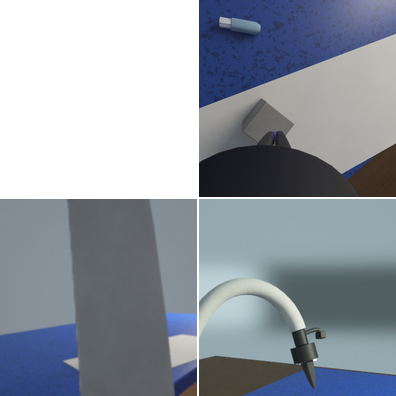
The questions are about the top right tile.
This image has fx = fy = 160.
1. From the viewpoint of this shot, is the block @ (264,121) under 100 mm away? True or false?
False.
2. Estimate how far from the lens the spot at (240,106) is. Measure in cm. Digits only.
23.8
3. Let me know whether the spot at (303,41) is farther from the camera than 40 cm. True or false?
False.
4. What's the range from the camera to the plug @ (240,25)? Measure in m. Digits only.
0.220
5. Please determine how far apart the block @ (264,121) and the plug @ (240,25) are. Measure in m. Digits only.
0.135
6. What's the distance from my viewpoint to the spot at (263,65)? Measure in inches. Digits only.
9.7
